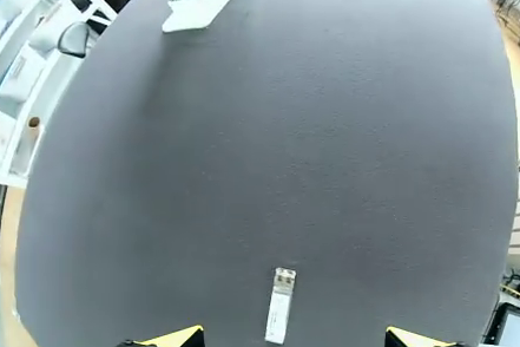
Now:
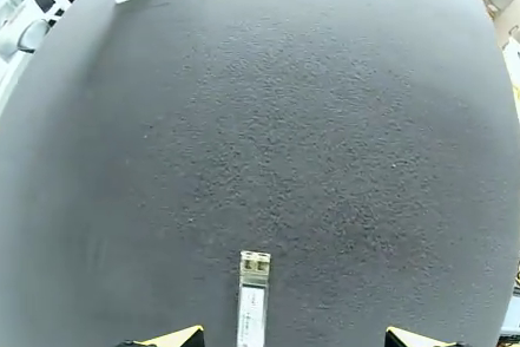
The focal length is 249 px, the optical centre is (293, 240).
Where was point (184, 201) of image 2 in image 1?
[229, 218]
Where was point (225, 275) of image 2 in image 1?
[259, 281]
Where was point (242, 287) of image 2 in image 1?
[273, 293]
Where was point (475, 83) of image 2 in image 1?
[489, 115]
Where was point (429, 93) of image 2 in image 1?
[443, 129]
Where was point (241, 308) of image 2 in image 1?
[270, 308]
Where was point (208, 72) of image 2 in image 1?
[249, 106]
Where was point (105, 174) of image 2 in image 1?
[158, 188]
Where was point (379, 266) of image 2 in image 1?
[385, 282]
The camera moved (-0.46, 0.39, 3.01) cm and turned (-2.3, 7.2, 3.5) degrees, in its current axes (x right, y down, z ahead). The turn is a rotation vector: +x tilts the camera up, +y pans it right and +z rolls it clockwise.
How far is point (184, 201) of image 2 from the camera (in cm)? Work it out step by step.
Same point in image 1: (229, 218)
Lens distortion: too large to triangulate
Estimated depth ~ 12.7 cm
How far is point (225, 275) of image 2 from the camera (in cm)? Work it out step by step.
Same point in image 1: (259, 281)
Lens distortion: small
With the camera's turn undone = (259, 281) rotated by (2.3, -7.2, -3.5) degrees = (229, 275)
Disparity in x = 229 - 225 = 4 px, too small to triangulate
Estimated depth ~ 12.6 cm
